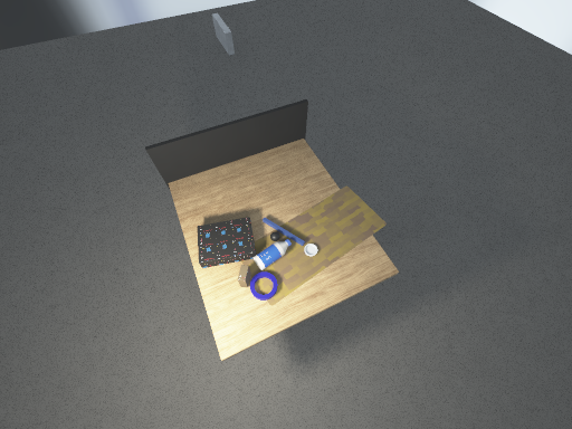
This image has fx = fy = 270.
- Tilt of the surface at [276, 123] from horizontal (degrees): 90°
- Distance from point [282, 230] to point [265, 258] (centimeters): 16.6 cm
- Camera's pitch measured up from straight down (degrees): 32°
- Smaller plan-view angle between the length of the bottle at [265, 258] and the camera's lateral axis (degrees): 38°
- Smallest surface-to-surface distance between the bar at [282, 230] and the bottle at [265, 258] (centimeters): 2.6 cm
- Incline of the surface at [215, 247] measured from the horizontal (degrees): 0°
